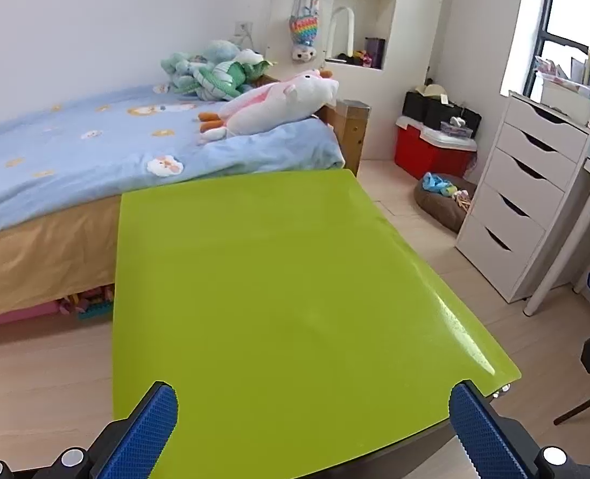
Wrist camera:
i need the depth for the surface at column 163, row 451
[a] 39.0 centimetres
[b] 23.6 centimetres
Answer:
[b] 23.6 centimetres
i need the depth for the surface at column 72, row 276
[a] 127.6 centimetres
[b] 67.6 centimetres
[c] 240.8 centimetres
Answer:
[b] 67.6 centimetres
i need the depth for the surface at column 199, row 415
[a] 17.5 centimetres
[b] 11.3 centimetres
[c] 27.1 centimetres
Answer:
[c] 27.1 centimetres
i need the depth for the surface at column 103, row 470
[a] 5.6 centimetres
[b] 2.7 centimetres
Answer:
[a] 5.6 centimetres
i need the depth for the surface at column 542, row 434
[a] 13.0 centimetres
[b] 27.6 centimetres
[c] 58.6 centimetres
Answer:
[c] 58.6 centimetres
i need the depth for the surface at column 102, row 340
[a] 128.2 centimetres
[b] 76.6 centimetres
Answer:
[b] 76.6 centimetres
